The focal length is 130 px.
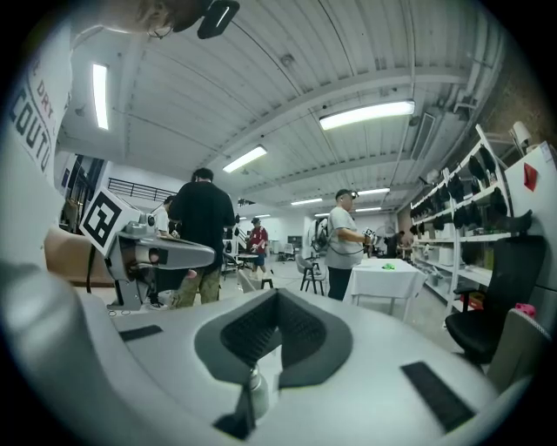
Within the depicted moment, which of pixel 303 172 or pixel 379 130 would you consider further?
pixel 303 172

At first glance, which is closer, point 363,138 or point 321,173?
point 363,138

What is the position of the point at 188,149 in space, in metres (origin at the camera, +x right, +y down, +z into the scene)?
(-2.049, -1.651, 2.298)

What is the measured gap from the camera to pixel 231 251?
3.782 metres

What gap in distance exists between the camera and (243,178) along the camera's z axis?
381.6 centimetres

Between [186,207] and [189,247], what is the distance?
41.97 inches

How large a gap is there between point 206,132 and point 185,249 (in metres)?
2.754

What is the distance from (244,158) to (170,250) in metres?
2.528

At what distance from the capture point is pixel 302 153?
104.49 inches

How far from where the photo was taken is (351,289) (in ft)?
3.353

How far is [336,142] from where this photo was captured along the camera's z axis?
2.208 metres

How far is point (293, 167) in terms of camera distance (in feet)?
10.694

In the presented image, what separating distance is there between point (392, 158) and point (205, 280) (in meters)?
3.888

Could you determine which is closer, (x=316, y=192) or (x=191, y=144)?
(x=191, y=144)

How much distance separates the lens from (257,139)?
7.279 ft

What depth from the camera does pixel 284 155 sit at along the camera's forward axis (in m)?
2.743

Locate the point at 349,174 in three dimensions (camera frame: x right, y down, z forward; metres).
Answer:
(1.947, -1.416, 3.362)

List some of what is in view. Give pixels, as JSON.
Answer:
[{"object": "cup", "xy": [255, 388]}]
